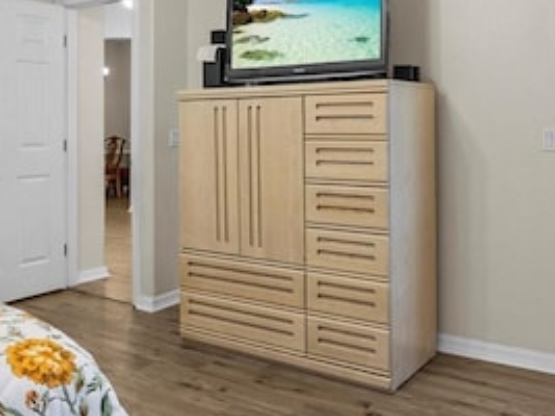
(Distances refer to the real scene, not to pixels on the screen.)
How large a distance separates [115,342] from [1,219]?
1.27 metres

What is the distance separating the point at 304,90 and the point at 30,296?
2669 millimetres

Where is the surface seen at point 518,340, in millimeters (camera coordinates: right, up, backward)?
(1167, -620, -2925)

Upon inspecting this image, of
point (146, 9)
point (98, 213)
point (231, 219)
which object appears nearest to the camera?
point (231, 219)

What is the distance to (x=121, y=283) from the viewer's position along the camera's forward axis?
489 cm

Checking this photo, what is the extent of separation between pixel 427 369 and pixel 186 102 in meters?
1.86

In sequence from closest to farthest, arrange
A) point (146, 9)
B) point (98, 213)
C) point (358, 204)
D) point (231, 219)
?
1. point (358, 204)
2. point (231, 219)
3. point (146, 9)
4. point (98, 213)

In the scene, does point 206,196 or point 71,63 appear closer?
point 206,196

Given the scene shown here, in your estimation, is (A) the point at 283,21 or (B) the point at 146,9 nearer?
(A) the point at 283,21

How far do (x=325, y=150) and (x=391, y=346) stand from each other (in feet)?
3.01

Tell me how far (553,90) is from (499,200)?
595 millimetres

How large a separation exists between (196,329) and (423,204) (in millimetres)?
1438

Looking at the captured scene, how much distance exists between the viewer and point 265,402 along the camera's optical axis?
9.21 ft

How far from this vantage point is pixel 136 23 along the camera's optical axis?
3.99 meters

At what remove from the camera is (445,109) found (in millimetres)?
2978

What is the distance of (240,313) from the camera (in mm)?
3332

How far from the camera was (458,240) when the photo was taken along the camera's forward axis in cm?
304

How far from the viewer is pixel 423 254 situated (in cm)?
297

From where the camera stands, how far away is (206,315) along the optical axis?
349 cm

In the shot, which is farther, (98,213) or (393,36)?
(98,213)

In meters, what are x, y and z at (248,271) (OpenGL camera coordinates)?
(-0.13, -0.30, -3.27)

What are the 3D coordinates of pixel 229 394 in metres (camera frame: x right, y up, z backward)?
(-0.18, -0.78, -2.91)

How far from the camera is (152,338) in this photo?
370 centimetres
